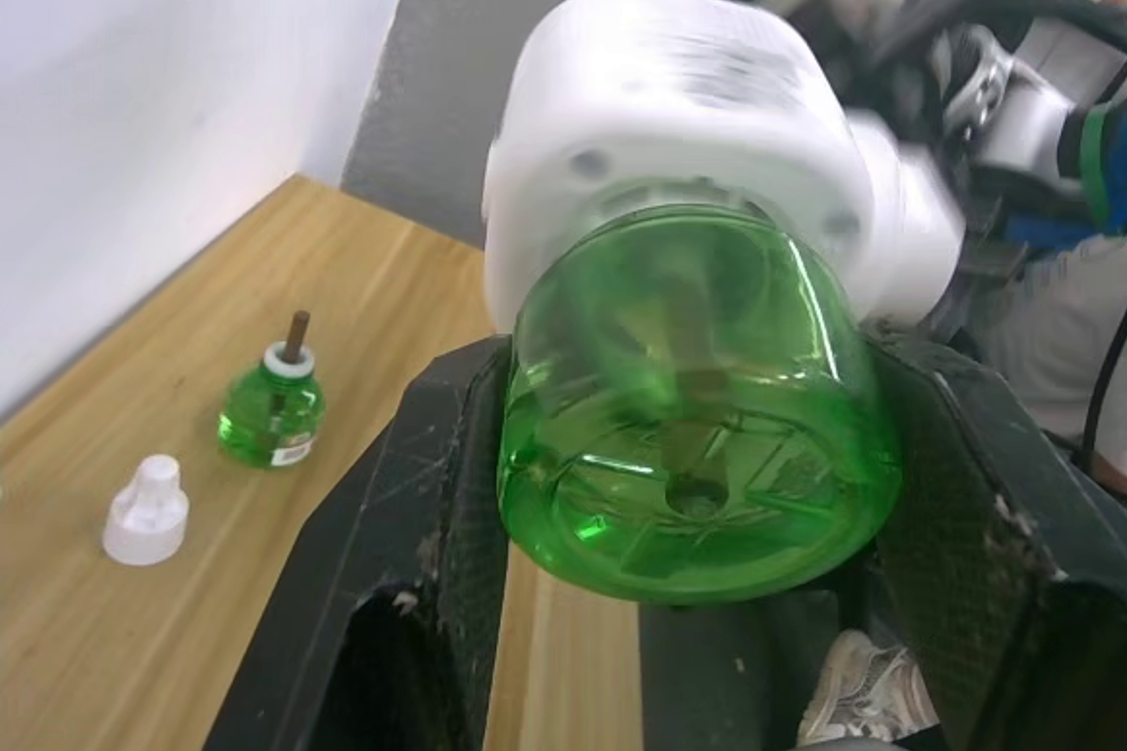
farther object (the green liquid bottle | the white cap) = the white cap
